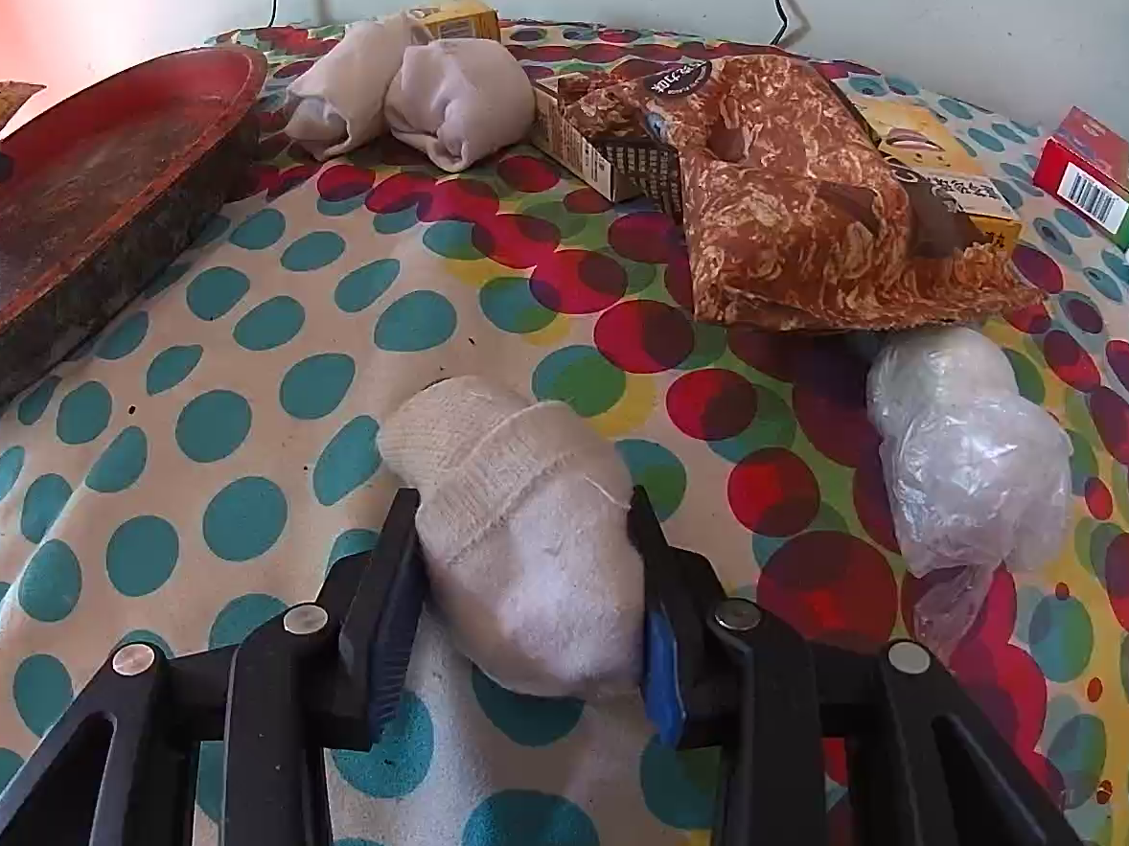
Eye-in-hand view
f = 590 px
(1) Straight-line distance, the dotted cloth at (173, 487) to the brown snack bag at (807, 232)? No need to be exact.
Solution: My estimate is 0.17 metres.
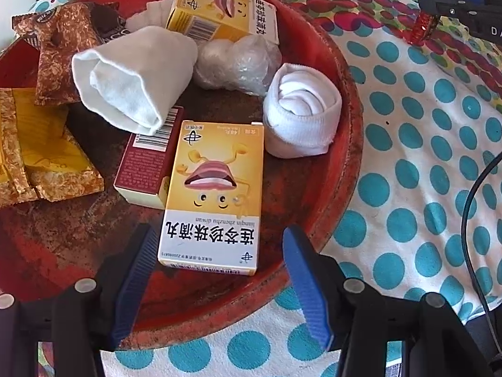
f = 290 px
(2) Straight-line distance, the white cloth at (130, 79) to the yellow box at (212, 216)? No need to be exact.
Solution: My estimate is 0.08 metres.
